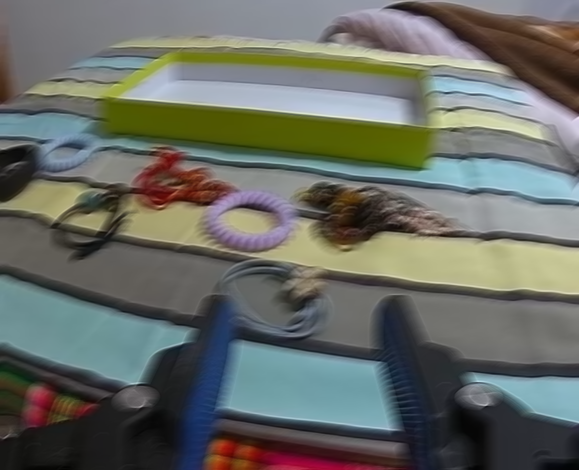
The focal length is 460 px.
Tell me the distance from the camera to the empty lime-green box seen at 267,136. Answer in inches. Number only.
13.6
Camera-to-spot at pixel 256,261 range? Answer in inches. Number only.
9.6
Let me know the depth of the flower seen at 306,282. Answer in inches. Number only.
8.6
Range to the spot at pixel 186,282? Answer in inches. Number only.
9.2
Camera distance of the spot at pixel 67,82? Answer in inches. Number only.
19.5
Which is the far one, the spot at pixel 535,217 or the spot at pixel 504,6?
spot at pixel 504,6
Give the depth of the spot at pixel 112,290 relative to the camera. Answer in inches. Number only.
8.9
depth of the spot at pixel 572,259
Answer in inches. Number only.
9.6
